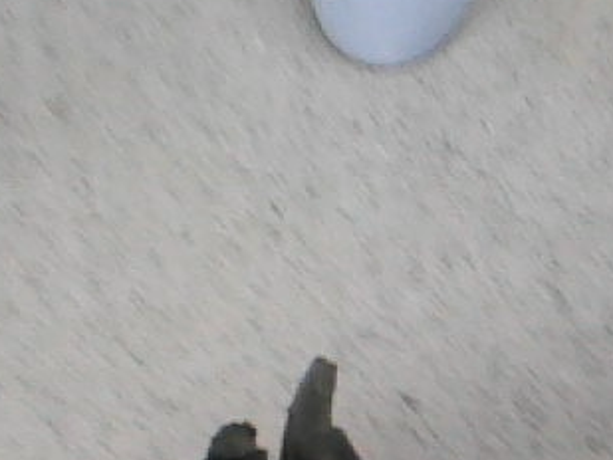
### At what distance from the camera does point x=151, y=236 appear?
About 34.0 centimeters.

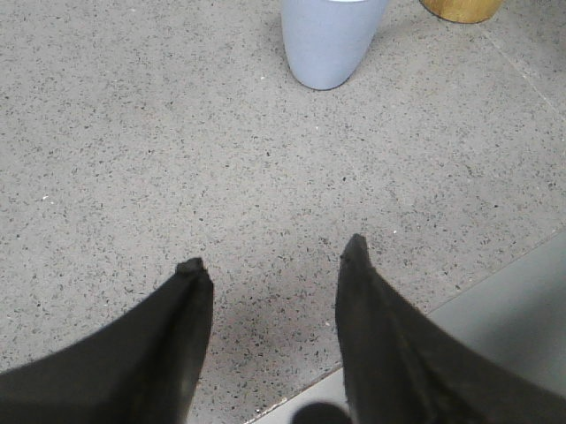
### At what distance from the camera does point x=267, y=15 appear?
About 39.7 centimeters.

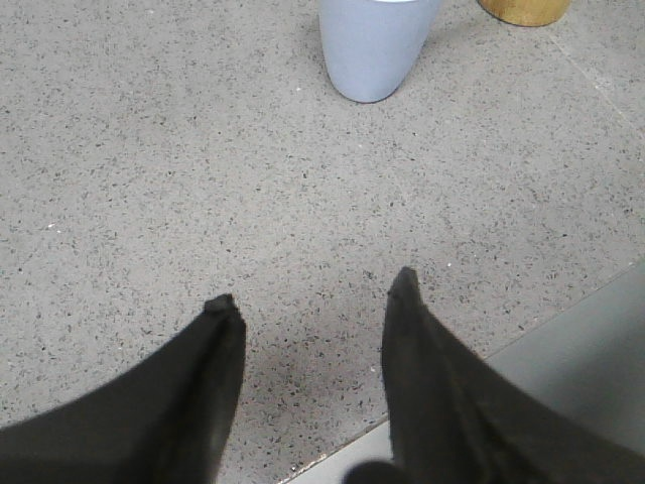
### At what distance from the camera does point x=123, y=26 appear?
About 38.5 centimeters.

